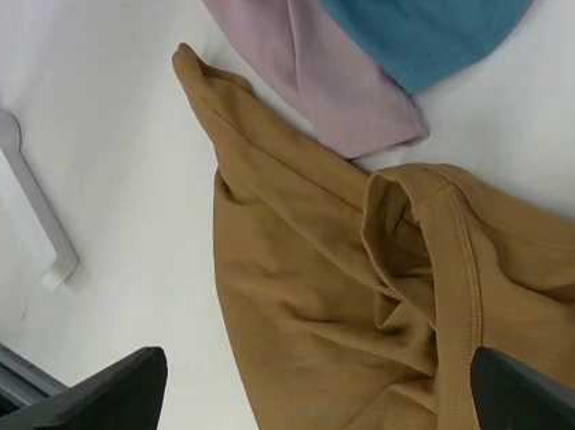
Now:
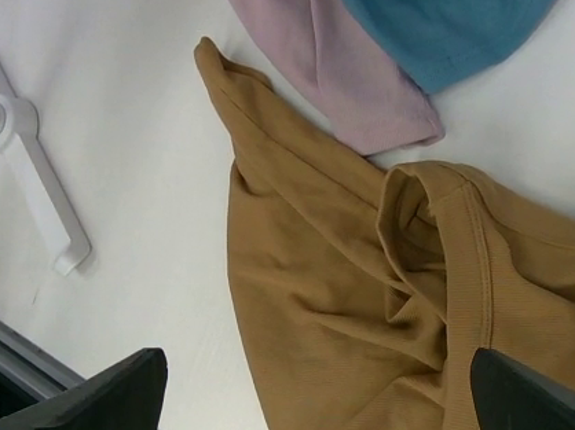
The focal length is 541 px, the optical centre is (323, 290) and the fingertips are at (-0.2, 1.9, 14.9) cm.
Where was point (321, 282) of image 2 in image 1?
[309, 289]
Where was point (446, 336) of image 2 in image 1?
[436, 342]
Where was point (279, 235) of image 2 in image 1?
[266, 243]
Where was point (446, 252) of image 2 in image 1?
[432, 257]
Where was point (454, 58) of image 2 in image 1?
[435, 56]
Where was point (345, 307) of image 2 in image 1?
[335, 314]
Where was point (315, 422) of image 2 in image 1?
out of view
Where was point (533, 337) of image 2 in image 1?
[523, 341]
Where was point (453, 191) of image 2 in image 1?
[435, 195]
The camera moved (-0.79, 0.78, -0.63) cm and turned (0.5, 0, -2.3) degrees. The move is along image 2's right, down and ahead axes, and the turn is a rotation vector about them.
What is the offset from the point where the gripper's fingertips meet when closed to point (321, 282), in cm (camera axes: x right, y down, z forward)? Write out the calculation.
Match in image 1: (309, 289)
Lens distortion: small
With the camera's turn undone = (309, 289) rotated by (-0.5, 0, 2.3) degrees = (309, 293)
Parallax in x = 309 - 321 = -12 px
Pixels from centre = 309 - 323 = -14 px
Depth = (focal length * move right - pixels from centre * move ahead) / parallax = (541 * (-0.79) - (-14) * (-0.63)) / (-12) = (-427.39 - 8.82) / (-12) = -436.21 / (-12) = 36.4 cm
Right of the camera = (x - centre x) * depth / focal length = (321 - 323) * 36.4 / 541 = -0.1 cm
Down from the camera = (y - centre y) * depth / focal length = (282 - 290) * 36.4 / 541 = -0.5 cm
From the fingertips = (right, down, depth) - fingertips = (-0.1, -0.5, 36.4) - (-0.2, 1.9, 14.9) = (0.1, -2.4, 21.5) cm
Would closing now pinch that exact spot? no
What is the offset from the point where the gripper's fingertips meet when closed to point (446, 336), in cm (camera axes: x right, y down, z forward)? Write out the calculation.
Match in image 1: (436, 342)
Lens distortion: small
With the camera's turn undone = (436, 342) rotated by (-0.5, 0, 2.3) degrees = (434, 351)
Parallax in y = 351 - 336 = 15 px
Pixels from centre = 351 - 290 = 61 px
Depth = (focal length * move down - pixels from centre * move ahead) / parallax = (541 * 0.78 - 61 * (-0.63)) / 15 = (421.98 - (-38.43)) / 15 = 460.41 / 15 = 30.7 cm
Right of the camera = (x - centre x) * depth / focal length = (446 - 323) * 30.7 / 541 = 7.0 cm
Down from the camera = (y - centre y) * depth / focal length = (336 - 290) * 30.7 / 541 = 2.6 cm
From the fingertips = (right, down, depth) - fingertips = (7.0, 2.6, 30.7) - (-0.2, 1.9, 14.9) = (7.2, 0.7, 15.8) cm
Would closing now pinch that exact spot? no
